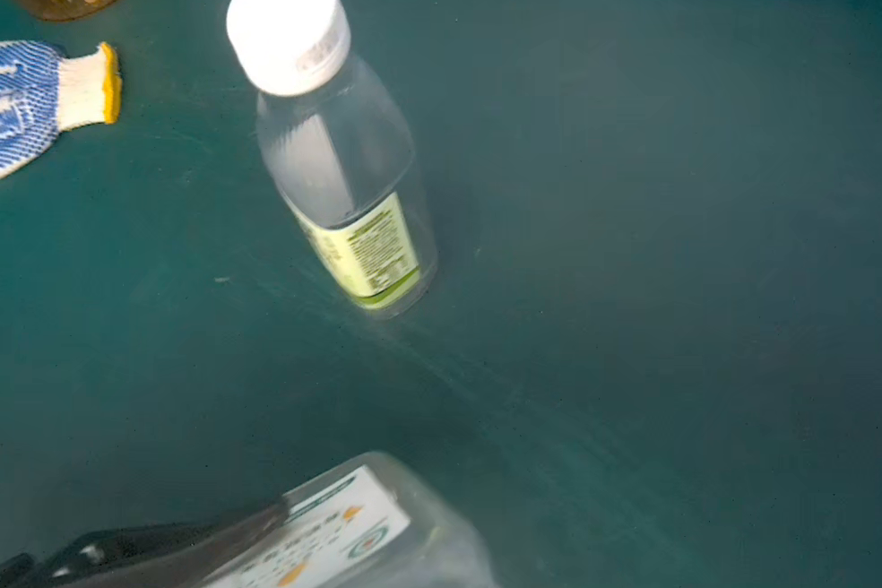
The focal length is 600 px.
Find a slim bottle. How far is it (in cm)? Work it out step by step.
Location: (330, 123)
Edges: (269, 172), (396, 107)
Apparent size = sqrt((396 - 269)^2 + (172 - 107)^2) = 143 px
True size ≈ 5.9 cm
Depth = focal length * true size / apparent size = 600 * 5.9 / 143 = 24.8 cm
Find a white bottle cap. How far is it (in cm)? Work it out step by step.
Location: (289, 30)
Edges: (234, 49), (342, 9)
Apparent size = sqrt((342 - 234)^2 + (49 - 9)^2) = 115 px
True size ≈ 3.9 cm
Depth = focal length * true size / apparent size = 600 * 3.9 / 115 = 20.3 cm
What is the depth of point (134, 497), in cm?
37.3
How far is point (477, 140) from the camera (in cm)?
41.1
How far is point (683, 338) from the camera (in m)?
0.345
